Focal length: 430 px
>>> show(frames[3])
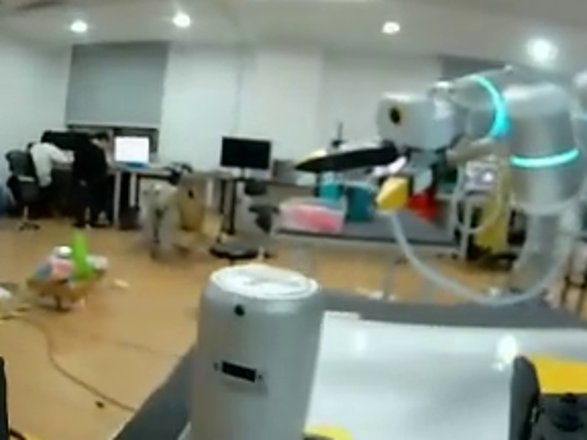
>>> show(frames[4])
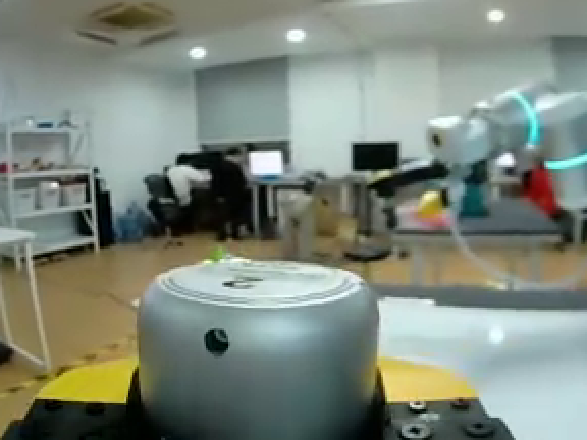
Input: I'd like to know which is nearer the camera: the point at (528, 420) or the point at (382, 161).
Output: point at (528, 420)
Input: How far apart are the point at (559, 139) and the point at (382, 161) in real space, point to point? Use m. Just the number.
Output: 4.28
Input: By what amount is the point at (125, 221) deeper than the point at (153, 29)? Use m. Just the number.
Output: 0.92
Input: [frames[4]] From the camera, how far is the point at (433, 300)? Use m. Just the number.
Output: 0.83
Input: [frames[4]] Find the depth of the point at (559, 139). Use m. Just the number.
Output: 0.56
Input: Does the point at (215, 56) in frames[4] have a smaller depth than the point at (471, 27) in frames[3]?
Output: No.
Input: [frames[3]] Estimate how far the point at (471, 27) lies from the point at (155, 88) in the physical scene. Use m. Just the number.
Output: 3.71
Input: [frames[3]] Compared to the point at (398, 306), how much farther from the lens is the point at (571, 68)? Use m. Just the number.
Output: 3.51
